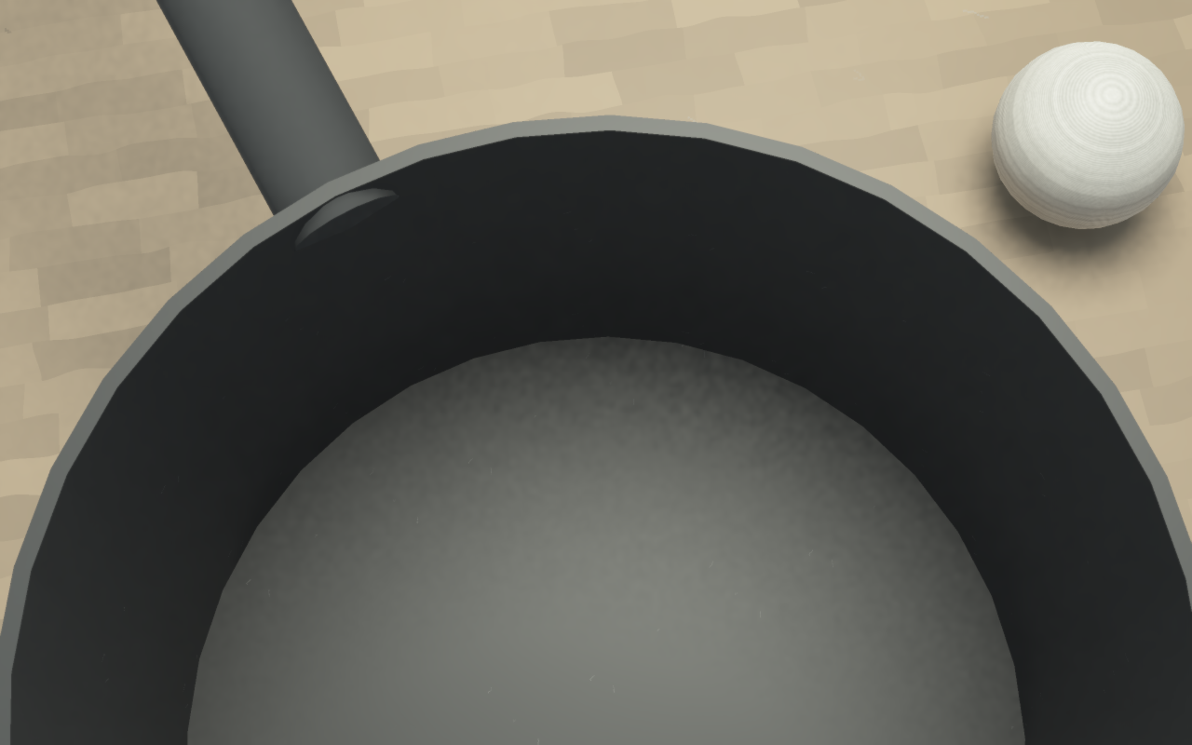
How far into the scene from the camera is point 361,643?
0.392 metres

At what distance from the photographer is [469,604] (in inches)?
15.52

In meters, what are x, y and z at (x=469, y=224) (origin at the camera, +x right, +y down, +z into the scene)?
(-0.025, -0.029, 0.338)

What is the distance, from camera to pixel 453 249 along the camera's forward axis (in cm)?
34.7

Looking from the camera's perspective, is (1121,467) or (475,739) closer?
(1121,467)

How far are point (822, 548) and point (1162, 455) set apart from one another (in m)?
0.085

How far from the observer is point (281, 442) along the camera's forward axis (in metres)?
0.381

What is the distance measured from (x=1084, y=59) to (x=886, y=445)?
0.099m

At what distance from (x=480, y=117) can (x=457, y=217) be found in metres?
0.107

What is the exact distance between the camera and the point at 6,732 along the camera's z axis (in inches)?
10.92

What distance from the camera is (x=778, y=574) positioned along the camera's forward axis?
1.299 feet

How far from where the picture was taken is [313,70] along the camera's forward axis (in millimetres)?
310

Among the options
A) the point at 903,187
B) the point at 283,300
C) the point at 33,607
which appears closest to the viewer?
the point at 33,607

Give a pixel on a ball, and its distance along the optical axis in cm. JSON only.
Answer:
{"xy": [1088, 135], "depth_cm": 38.7}

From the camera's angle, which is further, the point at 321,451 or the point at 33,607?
the point at 321,451

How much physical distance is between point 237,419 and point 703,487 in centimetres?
11.3

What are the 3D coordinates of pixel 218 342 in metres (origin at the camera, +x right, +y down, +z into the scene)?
(-0.070, -0.006, 0.319)

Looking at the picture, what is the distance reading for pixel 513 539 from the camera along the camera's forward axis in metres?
0.399
